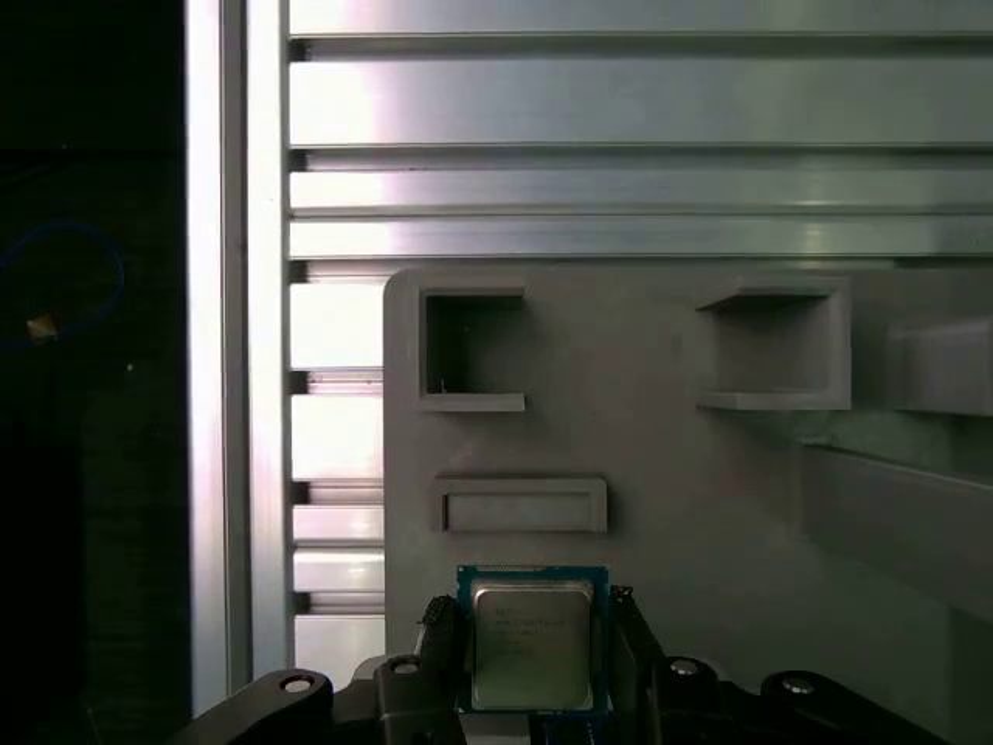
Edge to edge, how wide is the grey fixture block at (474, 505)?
Best guess: 1.8 cm.
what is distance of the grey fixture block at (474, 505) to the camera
Somewhere near 20.5 cm.
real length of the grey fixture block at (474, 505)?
My estimate is 5.6 cm.
